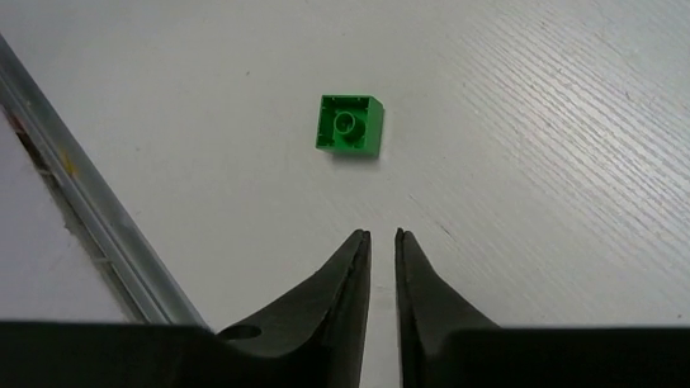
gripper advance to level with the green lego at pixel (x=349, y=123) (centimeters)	13.7
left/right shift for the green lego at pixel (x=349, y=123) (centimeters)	2.7 left
